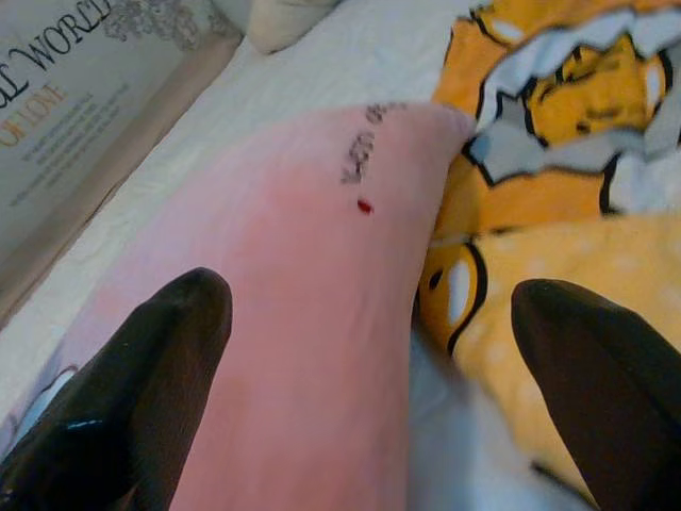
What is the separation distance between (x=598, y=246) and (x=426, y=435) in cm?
13.5

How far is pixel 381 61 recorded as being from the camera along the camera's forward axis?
24.66 inches

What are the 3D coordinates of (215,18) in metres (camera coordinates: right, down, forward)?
(-0.374, -0.693, 1.259)

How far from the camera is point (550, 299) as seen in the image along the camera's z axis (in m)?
0.09

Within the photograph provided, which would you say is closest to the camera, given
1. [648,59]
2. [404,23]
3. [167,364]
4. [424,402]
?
[167,364]

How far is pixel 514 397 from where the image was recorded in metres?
0.19

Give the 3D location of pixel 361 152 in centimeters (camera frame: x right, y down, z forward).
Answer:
(1.3, -6.7, 28.6)

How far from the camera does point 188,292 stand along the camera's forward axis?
8.8 centimetres

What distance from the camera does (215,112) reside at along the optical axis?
0.95m

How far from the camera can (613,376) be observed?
0.07m

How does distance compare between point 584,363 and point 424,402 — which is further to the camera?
point 424,402

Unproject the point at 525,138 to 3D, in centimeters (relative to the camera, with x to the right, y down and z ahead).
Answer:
(14.4, -9.1, 33.9)

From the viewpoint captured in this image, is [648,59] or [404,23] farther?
[404,23]

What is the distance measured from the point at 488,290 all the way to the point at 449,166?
15.9 cm

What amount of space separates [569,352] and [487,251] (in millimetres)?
187

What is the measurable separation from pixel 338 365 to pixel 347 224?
8.3 cm

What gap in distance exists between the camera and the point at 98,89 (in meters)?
1.00

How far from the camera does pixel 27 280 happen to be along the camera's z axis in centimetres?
86.5

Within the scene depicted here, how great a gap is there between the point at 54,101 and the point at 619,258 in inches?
43.80

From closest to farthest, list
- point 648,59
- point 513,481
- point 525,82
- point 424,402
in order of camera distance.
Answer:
point 513,481
point 424,402
point 648,59
point 525,82

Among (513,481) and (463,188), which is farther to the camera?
(463,188)

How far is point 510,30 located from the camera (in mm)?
445

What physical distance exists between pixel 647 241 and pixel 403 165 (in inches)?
5.81
